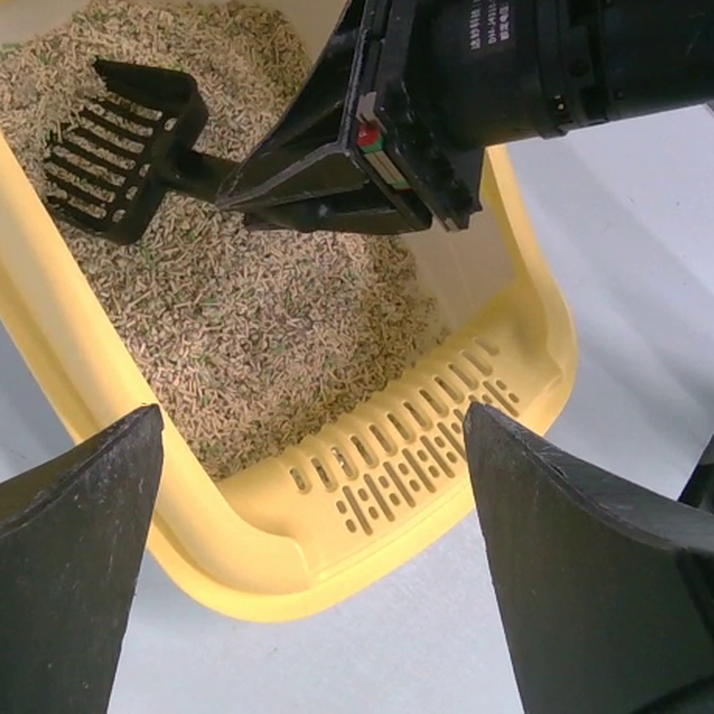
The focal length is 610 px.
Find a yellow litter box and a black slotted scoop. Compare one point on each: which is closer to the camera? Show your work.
Yellow litter box: pixel (274, 543), depth ≈ 26.3 cm
Black slotted scoop: pixel (112, 168), depth ≈ 33.3 cm
Compare the depths: 26.3 < 33.3
Answer: yellow litter box
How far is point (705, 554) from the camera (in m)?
0.06
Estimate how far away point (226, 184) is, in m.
0.27
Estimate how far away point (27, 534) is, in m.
0.08
